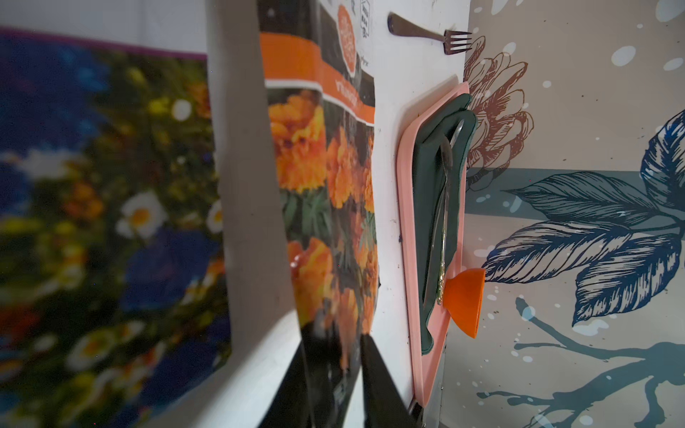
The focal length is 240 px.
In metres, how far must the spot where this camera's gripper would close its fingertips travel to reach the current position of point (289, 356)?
0.029

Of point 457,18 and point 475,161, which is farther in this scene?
point 475,161

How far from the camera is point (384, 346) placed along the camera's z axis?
21.4 cm

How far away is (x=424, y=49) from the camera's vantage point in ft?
0.726

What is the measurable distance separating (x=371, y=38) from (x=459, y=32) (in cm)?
23.2

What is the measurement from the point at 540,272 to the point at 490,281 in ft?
0.268

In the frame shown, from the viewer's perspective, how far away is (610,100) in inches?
14.00

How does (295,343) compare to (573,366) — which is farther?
(573,366)

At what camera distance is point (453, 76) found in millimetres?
333

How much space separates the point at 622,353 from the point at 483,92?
46.4 centimetres

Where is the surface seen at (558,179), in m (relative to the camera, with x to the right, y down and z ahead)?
(0.369, -0.045, 0.401)

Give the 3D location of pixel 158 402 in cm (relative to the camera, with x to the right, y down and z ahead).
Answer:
(-4.8, 4.9, 6.4)

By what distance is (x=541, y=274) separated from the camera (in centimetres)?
43.4

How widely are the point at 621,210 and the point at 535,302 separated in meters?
0.190

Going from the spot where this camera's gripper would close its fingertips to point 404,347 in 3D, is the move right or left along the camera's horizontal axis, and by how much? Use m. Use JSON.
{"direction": "right", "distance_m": 0.075}

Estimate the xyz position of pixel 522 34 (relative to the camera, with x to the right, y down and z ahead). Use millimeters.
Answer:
(309, -274, 401)

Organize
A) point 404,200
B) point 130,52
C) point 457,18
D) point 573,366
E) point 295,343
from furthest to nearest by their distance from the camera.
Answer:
1. point 573,366
2. point 457,18
3. point 404,200
4. point 295,343
5. point 130,52

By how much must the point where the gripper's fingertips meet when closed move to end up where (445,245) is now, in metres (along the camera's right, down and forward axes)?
(0.159, 0.001, 0.261)

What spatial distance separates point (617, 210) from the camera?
0.368m

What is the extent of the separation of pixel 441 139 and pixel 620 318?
42.6 cm

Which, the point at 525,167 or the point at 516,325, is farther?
the point at 516,325

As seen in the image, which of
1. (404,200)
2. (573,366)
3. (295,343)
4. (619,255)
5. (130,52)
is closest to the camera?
(130,52)

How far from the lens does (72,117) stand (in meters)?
0.048

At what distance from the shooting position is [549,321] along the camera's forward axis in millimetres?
437

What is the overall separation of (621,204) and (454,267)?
0.834ft

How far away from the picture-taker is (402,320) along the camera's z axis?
0.821 ft

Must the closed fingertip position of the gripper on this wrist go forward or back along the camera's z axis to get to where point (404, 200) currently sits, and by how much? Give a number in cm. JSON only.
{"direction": "forward", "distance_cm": 10.4}
